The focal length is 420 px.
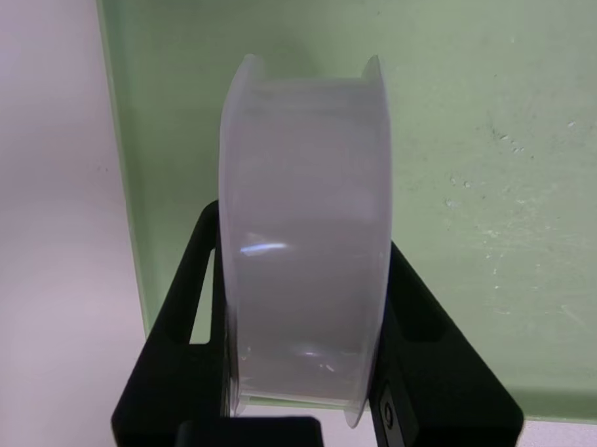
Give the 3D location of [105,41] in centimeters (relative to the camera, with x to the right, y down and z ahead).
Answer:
(-8.8, -8.3, 18.3)

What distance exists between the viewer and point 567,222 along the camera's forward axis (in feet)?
0.61

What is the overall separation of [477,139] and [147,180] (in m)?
0.14

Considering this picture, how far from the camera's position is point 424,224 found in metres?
0.19

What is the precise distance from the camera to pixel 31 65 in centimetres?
18.8

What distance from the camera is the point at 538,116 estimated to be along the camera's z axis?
177mm

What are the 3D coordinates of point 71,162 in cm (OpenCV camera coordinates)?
(-11.3, -3.0, 19.7)

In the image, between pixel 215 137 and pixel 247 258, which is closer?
pixel 247 258

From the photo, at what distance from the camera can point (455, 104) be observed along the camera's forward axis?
178mm

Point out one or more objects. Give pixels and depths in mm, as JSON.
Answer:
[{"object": "green tray", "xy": [521, 154], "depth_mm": 181}, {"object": "flat round white plastic case", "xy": [306, 239], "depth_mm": 116}]

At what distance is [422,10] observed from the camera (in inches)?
6.74

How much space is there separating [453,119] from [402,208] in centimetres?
4.1

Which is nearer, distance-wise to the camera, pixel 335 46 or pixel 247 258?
pixel 247 258

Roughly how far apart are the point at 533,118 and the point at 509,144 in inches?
0.50

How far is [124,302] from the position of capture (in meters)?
0.21

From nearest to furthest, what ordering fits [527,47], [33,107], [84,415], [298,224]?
[298,224] < [527,47] < [33,107] < [84,415]

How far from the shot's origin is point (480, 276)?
0.19 metres

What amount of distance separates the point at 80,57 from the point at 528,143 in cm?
19.8
